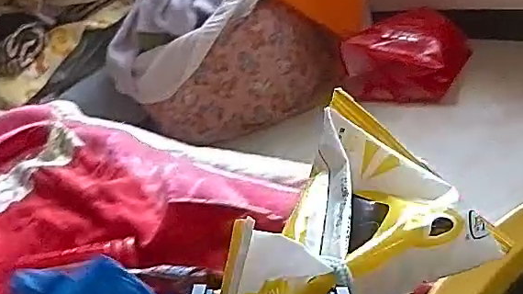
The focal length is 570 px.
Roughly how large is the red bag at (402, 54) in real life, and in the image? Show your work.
Physical size ~ 36.8 cm
Edge pixels: (341, 54), (470, 54)
Size in pixels = 470 - 341 = 129 px
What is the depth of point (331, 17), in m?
1.563
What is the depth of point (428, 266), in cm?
14.8
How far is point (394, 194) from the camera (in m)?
0.164
